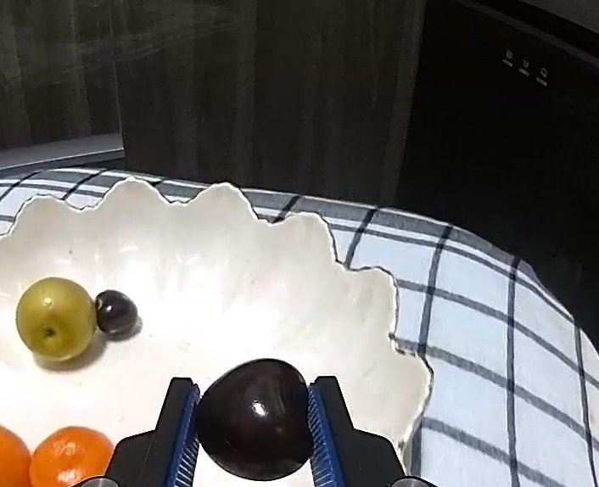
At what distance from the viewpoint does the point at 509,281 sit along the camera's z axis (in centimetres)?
37.0

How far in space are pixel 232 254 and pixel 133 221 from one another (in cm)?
6.9

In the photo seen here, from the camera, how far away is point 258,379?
0.113 m

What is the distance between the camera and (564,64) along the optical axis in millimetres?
444

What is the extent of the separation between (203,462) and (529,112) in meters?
0.469

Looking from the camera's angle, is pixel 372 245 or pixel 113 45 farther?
pixel 113 45

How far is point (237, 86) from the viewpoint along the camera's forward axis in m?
0.663

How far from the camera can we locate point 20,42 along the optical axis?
1.718 feet

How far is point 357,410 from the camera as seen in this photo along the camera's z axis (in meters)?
0.239

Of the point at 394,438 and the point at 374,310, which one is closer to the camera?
the point at 394,438

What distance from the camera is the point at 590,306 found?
47.4 cm

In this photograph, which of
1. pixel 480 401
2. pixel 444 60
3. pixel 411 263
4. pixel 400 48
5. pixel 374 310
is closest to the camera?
pixel 374 310

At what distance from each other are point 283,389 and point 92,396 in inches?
7.86

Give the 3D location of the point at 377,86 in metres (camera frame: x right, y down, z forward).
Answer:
(0.115, -0.227, 0.733)

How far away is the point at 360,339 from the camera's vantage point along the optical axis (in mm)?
261

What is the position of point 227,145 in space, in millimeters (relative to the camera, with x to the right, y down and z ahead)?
(-98, -136, 711)

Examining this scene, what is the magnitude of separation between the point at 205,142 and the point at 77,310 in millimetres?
463

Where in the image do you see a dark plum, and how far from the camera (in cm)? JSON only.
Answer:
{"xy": [254, 418], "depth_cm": 10.7}
